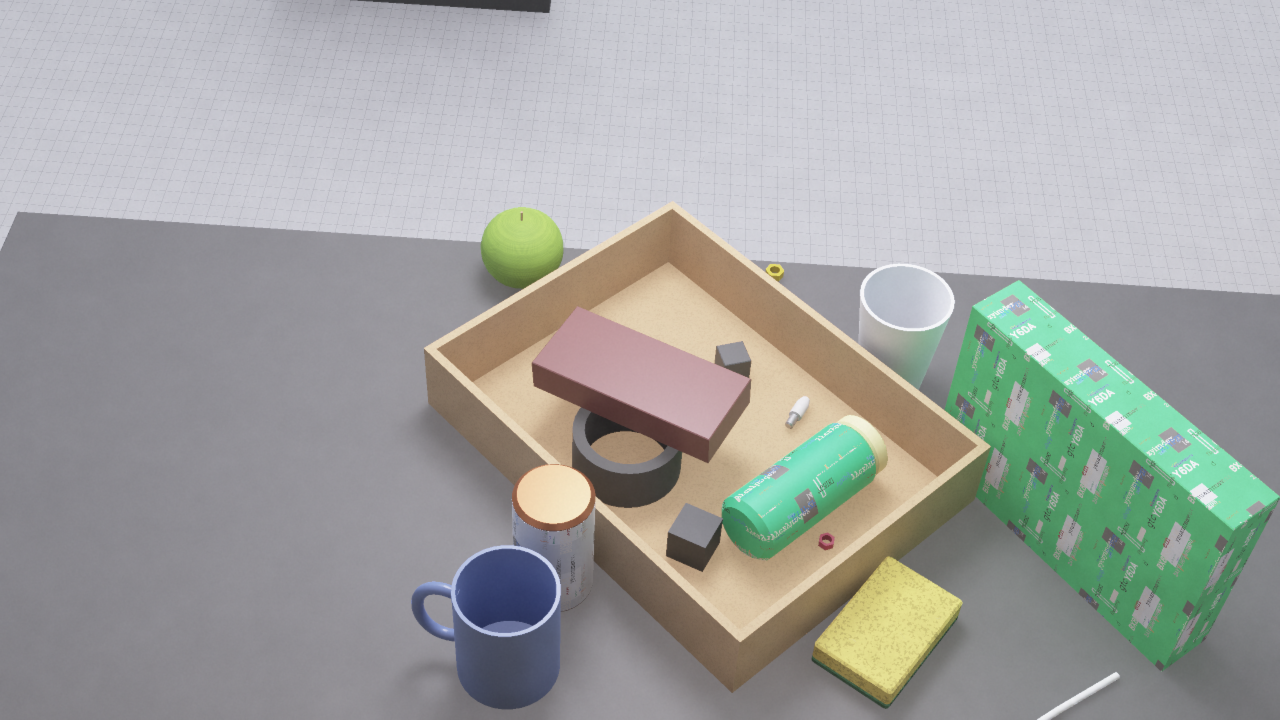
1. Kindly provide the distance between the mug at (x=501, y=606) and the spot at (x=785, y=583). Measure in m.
0.24m
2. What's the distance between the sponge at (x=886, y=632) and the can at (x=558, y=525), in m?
0.28m
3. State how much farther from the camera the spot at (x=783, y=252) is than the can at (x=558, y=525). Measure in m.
1.38m
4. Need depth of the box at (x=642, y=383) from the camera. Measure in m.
1.45m
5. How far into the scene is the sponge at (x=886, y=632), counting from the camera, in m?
1.36m
